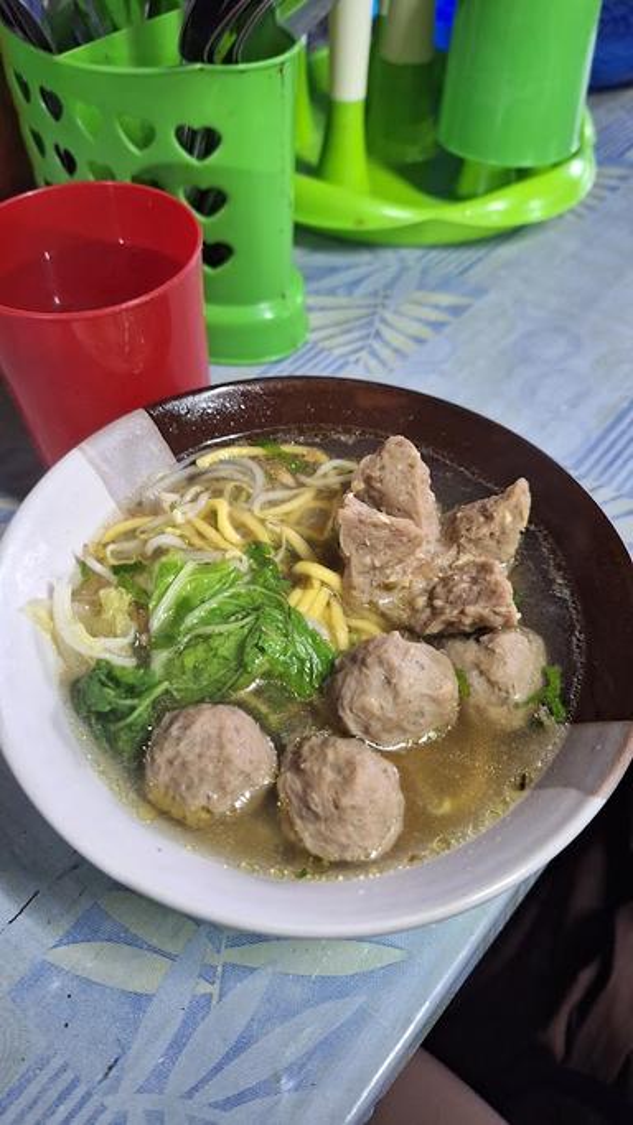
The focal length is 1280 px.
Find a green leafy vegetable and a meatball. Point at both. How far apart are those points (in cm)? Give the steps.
Green leafy vegetable: at (201, 646), depth ≈ 41.3 cm
Meatball: at (206, 763), depth ≈ 37.1 cm
Offset across the image ≈ 3.2 cm
Depth offset = 41.3 − 37.1 = 4.2 cm
Distance = √(offset across the image² + depth offset²) = √(3.2² + 4.2²) = 5.3 cm
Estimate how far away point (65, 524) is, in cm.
42.4
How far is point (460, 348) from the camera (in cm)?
58.4
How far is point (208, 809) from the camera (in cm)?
36.8
